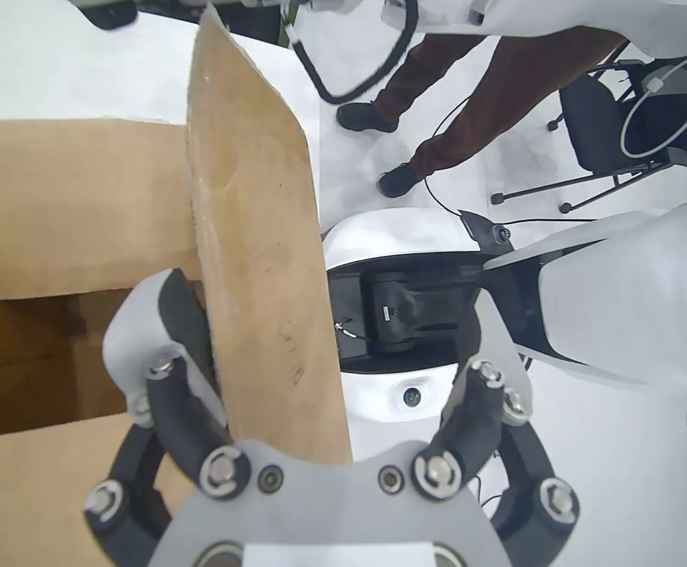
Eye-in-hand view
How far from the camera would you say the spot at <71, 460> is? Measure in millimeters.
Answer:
Approximately 144 mm
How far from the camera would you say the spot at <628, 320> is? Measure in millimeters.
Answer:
Approximately 313 mm
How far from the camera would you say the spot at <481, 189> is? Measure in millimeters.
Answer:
Approximately 1393 mm
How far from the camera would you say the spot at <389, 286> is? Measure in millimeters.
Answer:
Approximately 851 mm
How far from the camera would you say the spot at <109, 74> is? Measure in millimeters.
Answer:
Approximately 313 mm
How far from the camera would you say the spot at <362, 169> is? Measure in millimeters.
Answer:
Approximately 1150 mm
